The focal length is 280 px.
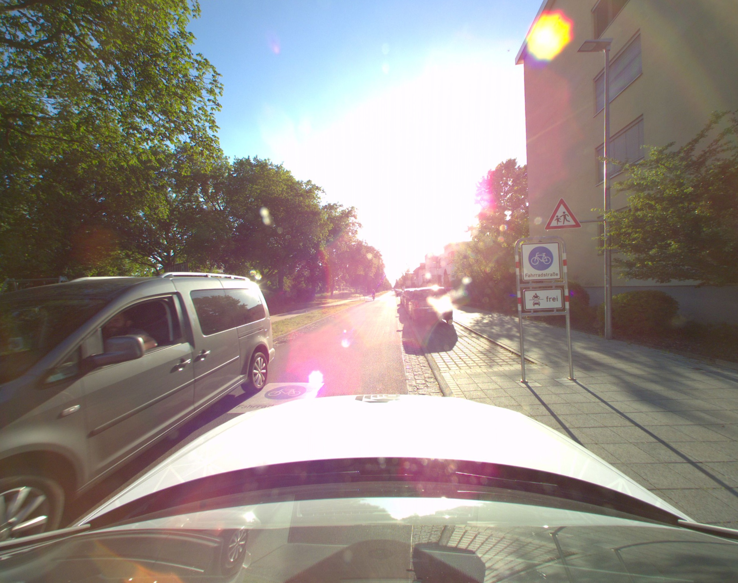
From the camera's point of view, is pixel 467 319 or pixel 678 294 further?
pixel 467 319

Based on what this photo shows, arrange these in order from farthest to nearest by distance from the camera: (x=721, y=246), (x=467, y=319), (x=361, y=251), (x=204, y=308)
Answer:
(x=361, y=251) → (x=467, y=319) → (x=721, y=246) → (x=204, y=308)

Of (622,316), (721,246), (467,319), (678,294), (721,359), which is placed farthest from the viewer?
(467,319)

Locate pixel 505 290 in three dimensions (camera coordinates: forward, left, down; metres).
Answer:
(16.53, -7.84, 0.05)

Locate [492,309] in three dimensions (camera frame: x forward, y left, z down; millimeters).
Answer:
(16001, -6859, 1117)

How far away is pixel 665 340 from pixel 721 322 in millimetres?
2802

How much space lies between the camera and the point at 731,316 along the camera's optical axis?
671 cm

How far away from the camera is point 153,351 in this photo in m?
2.56

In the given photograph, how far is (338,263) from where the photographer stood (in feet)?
128

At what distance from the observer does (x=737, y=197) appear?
445cm

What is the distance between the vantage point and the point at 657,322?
6.28 metres

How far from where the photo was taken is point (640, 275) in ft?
20.5

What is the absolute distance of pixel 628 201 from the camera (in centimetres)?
638

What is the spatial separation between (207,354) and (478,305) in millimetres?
20255

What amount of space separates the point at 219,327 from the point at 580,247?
14.3 meters

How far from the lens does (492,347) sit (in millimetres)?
7016

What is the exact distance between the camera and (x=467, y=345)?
24.3ft

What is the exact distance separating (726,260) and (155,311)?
8.71 meters

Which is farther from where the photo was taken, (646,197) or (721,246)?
(646,197)

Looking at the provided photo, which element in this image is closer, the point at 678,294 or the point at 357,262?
the point at 678,294

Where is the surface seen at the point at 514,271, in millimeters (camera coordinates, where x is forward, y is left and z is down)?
(4428, -2249, -291)

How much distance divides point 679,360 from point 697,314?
4459 mm

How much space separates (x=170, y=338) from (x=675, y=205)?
8087mm
